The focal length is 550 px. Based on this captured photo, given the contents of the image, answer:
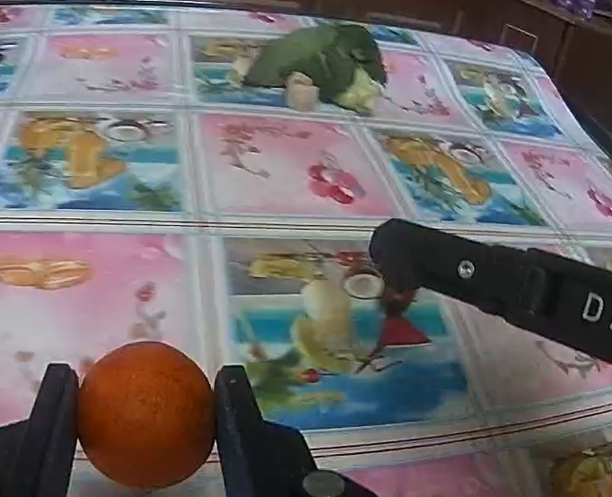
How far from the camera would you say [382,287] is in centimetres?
31.8

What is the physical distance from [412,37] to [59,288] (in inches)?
20.39

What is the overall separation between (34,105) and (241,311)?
0.256 metres

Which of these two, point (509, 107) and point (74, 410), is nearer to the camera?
point (74, 410)

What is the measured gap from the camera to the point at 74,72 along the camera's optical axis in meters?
0.445

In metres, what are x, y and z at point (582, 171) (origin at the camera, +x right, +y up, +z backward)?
(0.291, 0.073, -0.515)

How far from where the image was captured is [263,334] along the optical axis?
0.897 ft

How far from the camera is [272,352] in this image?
26.7cm

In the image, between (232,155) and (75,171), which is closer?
(75,171)

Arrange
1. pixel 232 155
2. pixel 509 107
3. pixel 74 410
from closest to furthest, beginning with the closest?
pixel 74 410 < pixel 232 155 < pixel 509 107

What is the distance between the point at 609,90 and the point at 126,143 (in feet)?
5.328

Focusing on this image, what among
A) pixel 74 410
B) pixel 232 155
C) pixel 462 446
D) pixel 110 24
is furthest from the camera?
pixel 110 24

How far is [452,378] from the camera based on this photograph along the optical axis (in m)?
0.281

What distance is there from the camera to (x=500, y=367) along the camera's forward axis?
11.57 inches

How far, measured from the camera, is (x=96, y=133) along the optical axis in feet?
1.231

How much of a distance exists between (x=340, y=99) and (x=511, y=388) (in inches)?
11.47

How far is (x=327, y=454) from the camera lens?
0.759 ft

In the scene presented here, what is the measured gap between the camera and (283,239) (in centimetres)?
32.9

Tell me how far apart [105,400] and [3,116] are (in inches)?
14.07

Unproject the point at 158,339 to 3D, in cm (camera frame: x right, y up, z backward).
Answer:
(-6.9, -4.4, -25.6)

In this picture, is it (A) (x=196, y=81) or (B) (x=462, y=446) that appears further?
(A) (x=196, y=81)

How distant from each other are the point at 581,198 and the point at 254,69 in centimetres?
32.2

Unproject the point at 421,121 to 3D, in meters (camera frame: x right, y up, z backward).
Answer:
(0.112, 0.115, -0.502)
